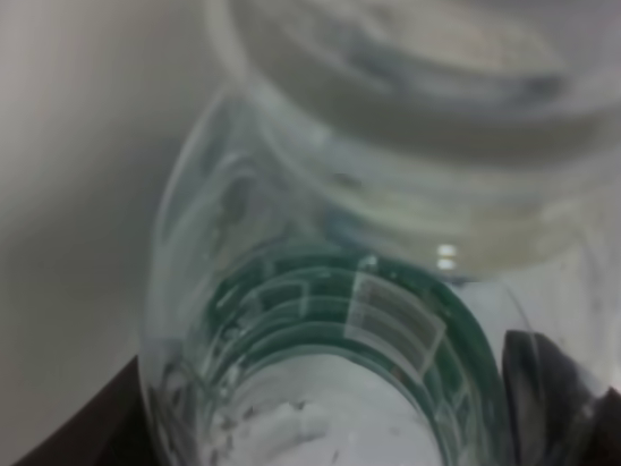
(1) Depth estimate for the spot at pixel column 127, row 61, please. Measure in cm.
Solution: 27.1 cm.
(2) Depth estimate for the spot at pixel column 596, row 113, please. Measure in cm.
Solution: 32.3 cm.
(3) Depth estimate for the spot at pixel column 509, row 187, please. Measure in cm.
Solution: 30.8 cm.
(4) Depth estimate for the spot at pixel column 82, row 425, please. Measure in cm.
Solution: 8.9 cm.
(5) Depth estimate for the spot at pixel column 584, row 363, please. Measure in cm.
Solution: 28.2 cm.
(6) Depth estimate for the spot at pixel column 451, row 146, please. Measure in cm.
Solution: 30.7 cm.
